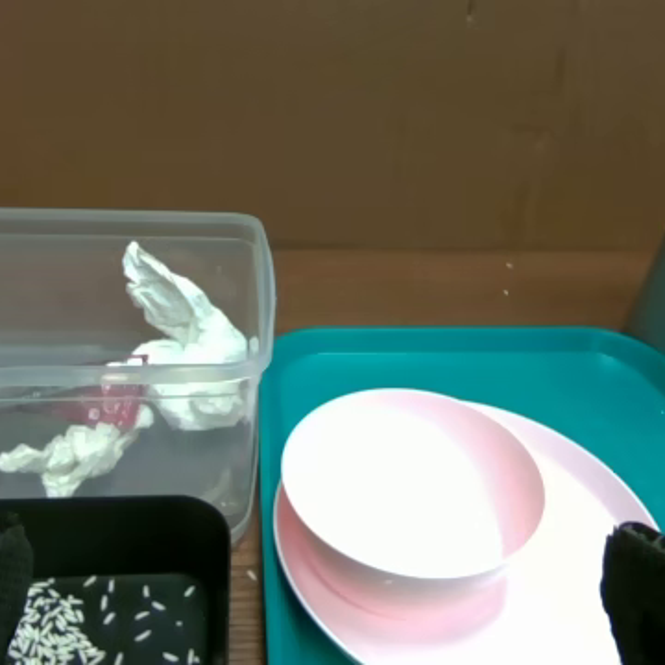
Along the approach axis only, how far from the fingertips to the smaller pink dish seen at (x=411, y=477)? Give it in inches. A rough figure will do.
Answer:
7 inches
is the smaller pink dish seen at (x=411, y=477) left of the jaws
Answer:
No
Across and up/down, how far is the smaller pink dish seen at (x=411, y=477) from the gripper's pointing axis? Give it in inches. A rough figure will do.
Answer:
Right: 2 inches, down: 5 inches
